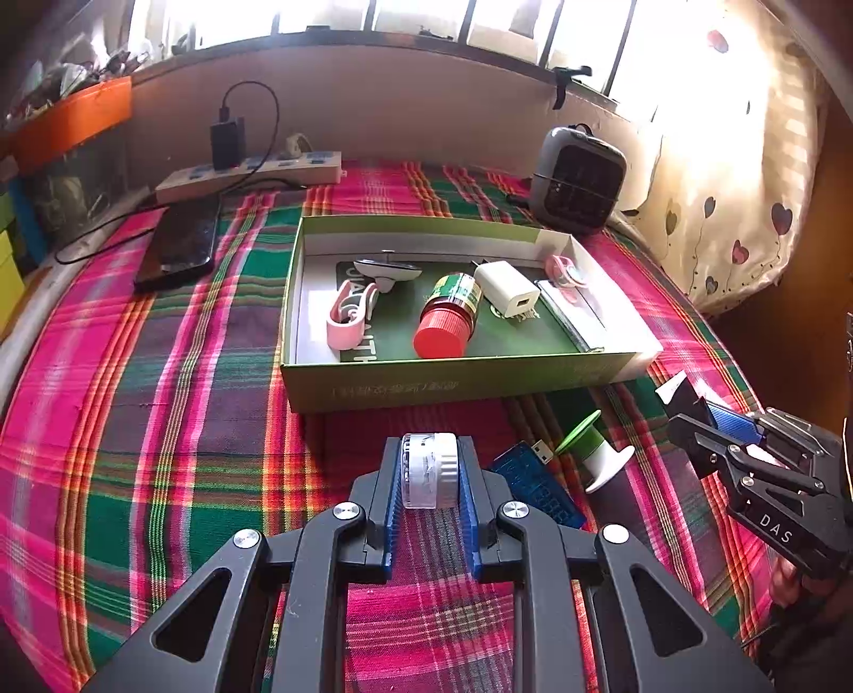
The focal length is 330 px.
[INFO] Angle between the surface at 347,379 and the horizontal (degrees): 87
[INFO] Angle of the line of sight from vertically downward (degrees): 44
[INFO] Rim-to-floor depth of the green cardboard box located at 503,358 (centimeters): 3.6
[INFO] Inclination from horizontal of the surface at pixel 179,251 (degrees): 1
